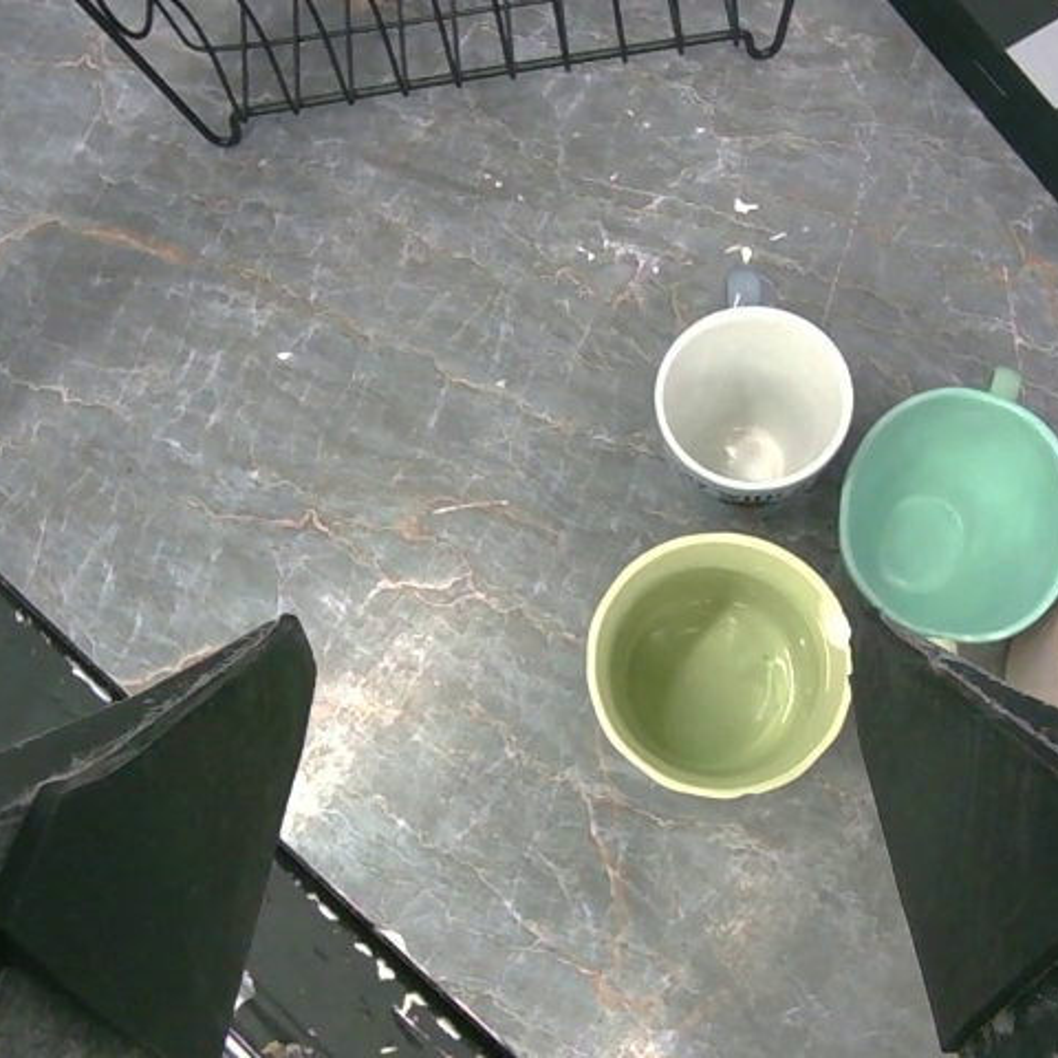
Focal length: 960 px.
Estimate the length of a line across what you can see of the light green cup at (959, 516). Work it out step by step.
Physical size ≈ 9.2 cm
Endpoints: (903, 404), (1016, 630)
Apparent size = sqrt((1016 - 903)^2 + (630 - 404)^2) = 253 px
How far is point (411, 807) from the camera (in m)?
0.397
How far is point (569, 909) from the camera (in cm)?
38.2
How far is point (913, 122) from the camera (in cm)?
45.1
